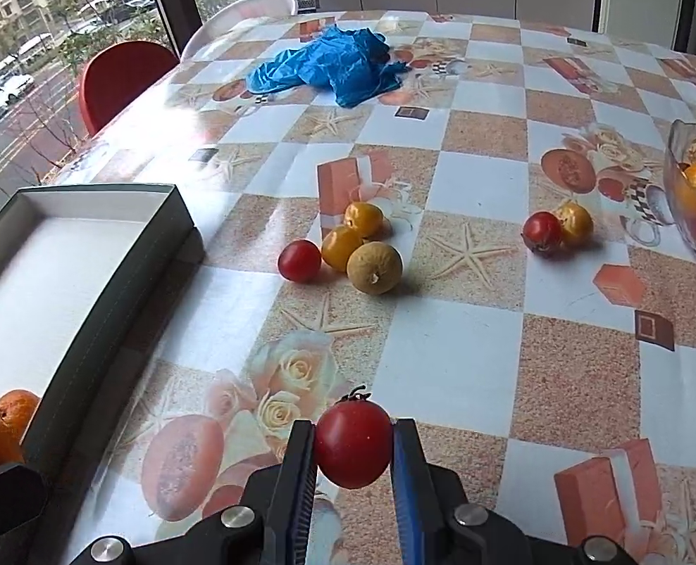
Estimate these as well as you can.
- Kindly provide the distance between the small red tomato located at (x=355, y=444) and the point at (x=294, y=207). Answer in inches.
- I get 7.8 inches.
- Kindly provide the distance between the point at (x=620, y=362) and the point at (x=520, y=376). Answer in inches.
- I get 2.1 inches.
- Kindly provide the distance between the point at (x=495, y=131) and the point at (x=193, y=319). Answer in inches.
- I get 10.0 inches.
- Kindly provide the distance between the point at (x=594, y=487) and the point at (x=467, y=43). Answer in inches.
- I get 18.7 inches.
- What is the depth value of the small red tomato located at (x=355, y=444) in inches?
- The depth is 4.2 inches.
